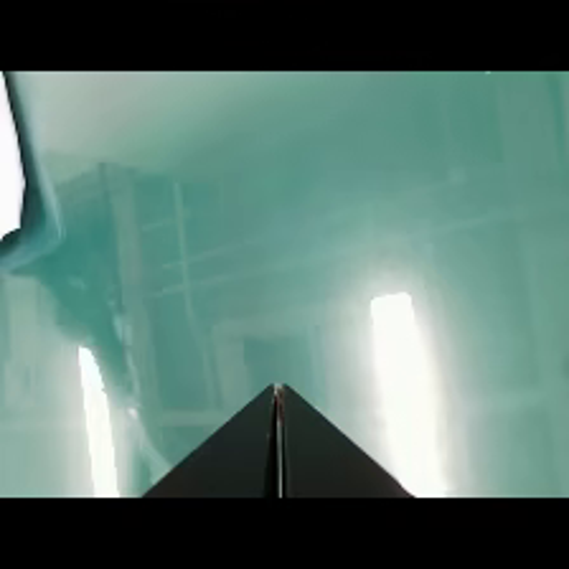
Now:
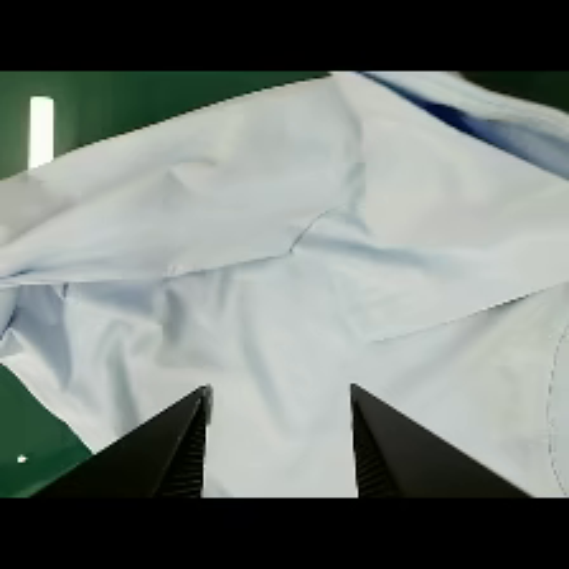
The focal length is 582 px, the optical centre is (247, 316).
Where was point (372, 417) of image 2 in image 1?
on the gripper
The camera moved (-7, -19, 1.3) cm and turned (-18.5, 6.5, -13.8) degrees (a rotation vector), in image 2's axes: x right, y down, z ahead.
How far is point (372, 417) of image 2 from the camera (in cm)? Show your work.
In image 1: it moves with the camera, so can't triangulate
Estimated depth ≈ 15.8 cm
